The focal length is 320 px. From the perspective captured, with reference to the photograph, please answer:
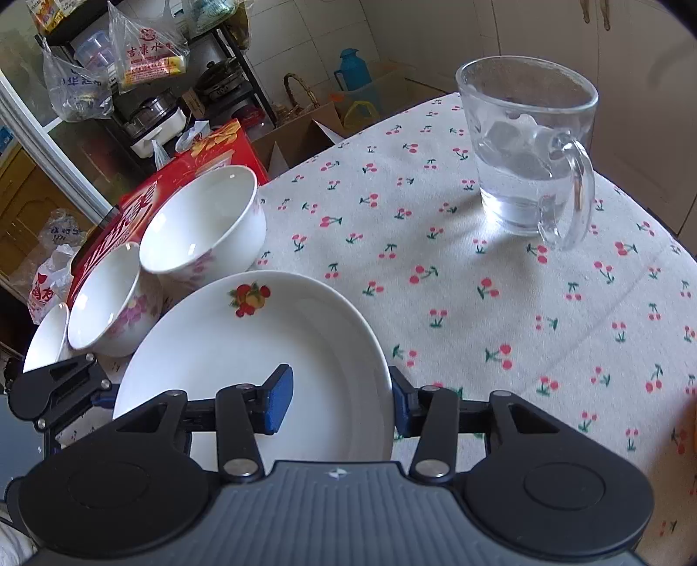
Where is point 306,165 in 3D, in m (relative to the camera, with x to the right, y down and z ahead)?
(-0.031, -0.132, 0.300)

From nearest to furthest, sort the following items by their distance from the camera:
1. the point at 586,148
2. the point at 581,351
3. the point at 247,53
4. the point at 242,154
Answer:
1. the point at 586,148
2. the point at 581,351
3. the point at 242,154
4. the point at 247,53

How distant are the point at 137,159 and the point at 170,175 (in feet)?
2.55

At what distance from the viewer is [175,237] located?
0.25 meters

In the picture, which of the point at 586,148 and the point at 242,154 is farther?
the point at 242,154

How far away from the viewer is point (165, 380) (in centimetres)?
17.2

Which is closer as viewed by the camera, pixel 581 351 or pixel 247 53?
pixel 581 351

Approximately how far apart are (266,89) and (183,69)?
1.905 feet

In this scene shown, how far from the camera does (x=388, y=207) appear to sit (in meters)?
0.23

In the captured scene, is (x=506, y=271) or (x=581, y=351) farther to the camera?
(x=506, y=271)

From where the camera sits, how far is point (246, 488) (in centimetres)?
5.0

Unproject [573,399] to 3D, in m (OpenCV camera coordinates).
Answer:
(0.119, 0.051, 0.127)

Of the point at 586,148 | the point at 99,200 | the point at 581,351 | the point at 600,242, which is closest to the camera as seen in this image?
the point at 586,148

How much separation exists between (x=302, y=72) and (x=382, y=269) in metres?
1.57

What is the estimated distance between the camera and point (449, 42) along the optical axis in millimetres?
896

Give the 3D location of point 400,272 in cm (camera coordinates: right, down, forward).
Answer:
(3.9, -1.7, 20.1)

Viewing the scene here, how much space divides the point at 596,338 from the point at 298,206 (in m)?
0.24

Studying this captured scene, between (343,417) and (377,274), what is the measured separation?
97 millimetres

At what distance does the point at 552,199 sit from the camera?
147mm

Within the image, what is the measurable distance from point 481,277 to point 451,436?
0.443 ft

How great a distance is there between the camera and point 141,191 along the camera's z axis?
20.49 inches

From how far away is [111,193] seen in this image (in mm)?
968

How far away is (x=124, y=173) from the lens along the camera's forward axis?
3.336ft
